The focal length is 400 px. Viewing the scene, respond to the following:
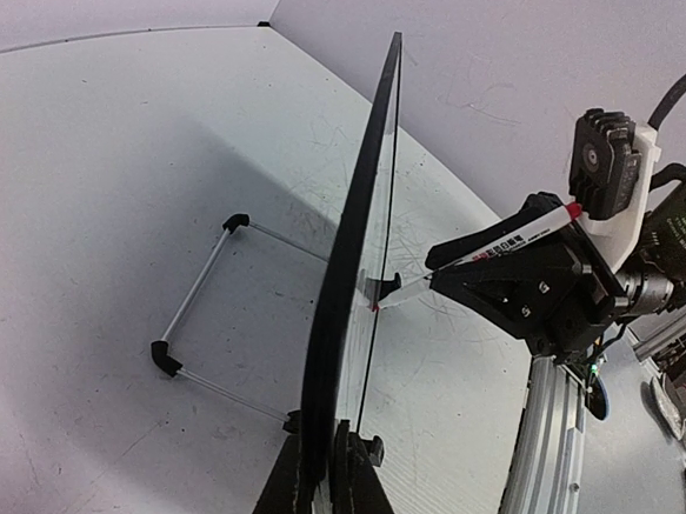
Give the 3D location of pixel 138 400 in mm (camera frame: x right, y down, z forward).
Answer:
(-125, 90, 214)

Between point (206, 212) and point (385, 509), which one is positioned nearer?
point (385, 509)

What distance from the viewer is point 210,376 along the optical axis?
25.1 centimetres

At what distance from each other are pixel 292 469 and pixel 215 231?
11.13 inches

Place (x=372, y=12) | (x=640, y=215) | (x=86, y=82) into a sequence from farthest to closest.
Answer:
(x=372, y=12) > (x=86, y=82) > (x=640, y=215)

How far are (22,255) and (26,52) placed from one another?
29.7 centimetres

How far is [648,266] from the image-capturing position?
0.714ft

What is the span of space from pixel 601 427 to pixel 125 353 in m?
0.585

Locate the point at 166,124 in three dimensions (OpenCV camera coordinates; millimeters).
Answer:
(-186, -140, 378)

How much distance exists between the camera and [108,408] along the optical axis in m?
0.200

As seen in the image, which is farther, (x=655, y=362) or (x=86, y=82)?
(x=655, y=362)

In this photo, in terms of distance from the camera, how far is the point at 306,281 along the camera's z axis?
351 millimetres

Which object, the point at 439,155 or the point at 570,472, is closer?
the point at 570,472

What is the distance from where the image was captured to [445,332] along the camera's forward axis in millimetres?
405

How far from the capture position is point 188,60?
0.480 meters

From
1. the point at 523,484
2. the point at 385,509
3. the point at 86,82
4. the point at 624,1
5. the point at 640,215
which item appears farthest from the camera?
the point at 624,1

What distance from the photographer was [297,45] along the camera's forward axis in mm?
744

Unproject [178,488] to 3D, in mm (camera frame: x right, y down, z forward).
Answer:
(-95, 137, 195)

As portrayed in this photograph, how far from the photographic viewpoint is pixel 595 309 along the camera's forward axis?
191 millimetres

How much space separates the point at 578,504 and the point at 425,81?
2.242 feet

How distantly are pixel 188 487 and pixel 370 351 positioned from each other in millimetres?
189

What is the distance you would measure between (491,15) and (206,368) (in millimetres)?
664

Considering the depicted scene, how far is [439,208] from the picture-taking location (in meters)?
0.567
